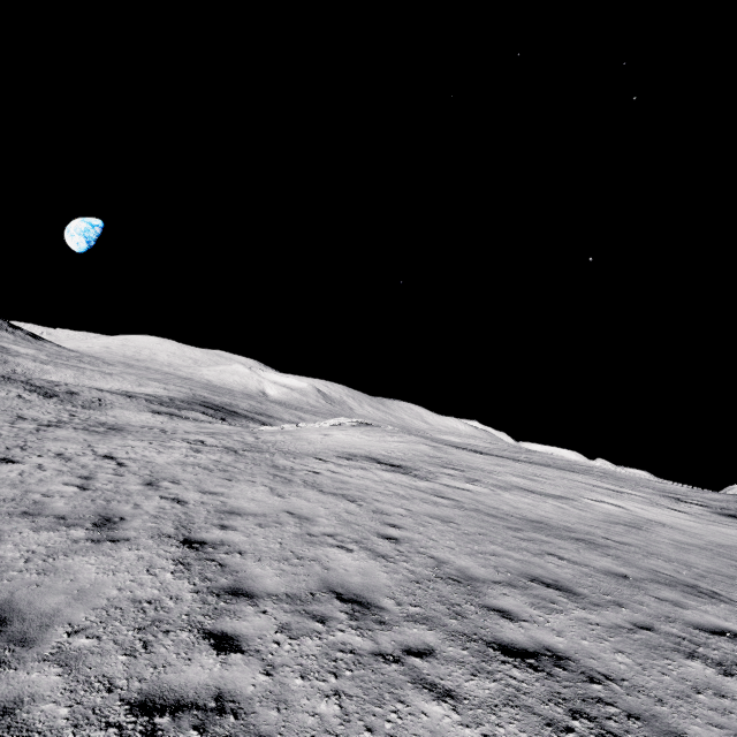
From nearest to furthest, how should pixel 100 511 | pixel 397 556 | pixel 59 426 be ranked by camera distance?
1. pixel 397 556
2. pixel 100 511
3. pixel 59 426

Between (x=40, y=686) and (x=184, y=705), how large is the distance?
1.36m

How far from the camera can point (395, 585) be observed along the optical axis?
20.4ft

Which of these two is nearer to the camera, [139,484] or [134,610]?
[134,610]

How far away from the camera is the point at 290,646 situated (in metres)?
4.39

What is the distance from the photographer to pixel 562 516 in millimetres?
13945

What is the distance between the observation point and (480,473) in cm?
2012

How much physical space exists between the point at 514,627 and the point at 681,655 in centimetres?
234

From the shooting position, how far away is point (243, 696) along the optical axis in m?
3.58

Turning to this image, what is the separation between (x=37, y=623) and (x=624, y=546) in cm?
1357

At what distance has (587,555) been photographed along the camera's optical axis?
9.48m

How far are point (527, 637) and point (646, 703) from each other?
1361mm

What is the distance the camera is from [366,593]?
19.2 feet

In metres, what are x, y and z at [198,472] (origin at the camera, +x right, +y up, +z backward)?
(-6.40, -3.93, -13.89)

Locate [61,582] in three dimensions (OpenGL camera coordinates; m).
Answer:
(-4.40, -3.07, -5.29)

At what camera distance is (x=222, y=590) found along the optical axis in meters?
5.52

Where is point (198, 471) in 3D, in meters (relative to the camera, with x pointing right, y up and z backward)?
(-6.50, -3.95, -14.11)

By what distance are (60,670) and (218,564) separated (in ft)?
9.03

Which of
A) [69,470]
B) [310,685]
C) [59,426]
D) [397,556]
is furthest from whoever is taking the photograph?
[59,426]

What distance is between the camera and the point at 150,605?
4953 mm

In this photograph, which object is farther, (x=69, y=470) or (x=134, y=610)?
(x=69, y=470)

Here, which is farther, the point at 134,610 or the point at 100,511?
the point at 100,511

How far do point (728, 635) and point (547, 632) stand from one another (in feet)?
11.4
